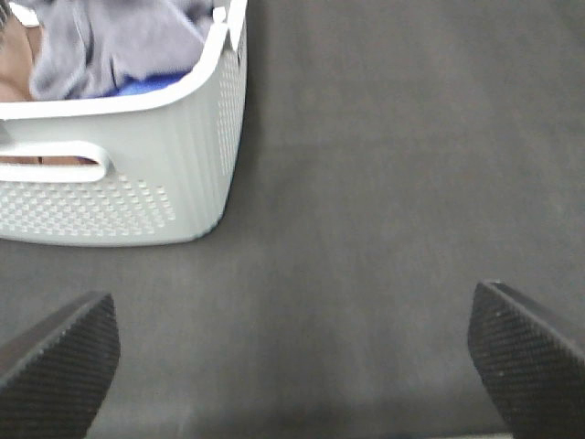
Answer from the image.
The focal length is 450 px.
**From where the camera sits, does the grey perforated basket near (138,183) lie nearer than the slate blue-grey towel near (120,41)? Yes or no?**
Yes

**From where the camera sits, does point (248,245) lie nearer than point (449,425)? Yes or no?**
No

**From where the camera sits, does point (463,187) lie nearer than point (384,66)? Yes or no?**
Yes

